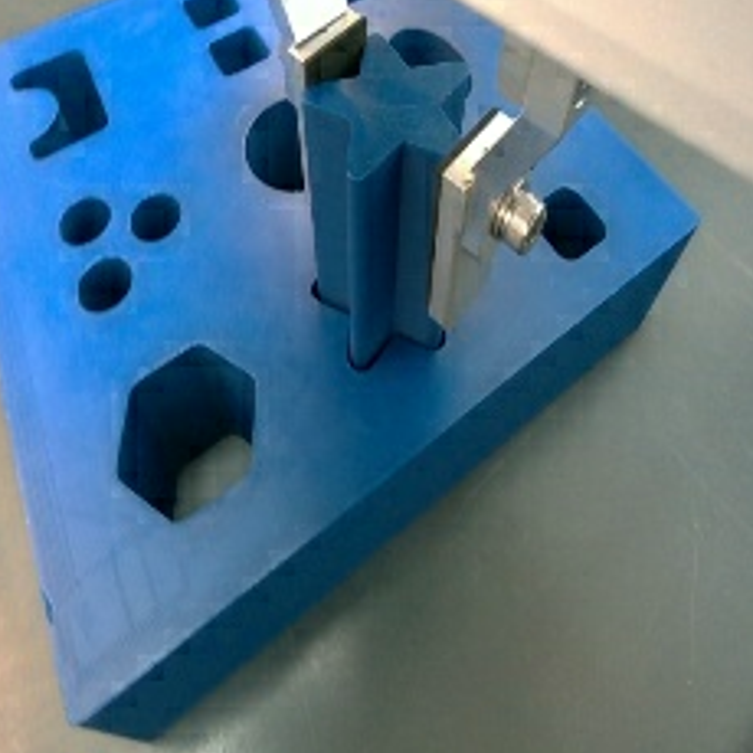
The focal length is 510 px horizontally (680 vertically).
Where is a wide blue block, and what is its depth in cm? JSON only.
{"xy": [148, 299], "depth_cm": 17.3}
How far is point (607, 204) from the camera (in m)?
0.190
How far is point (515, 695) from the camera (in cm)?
16.7
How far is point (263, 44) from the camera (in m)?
0.234
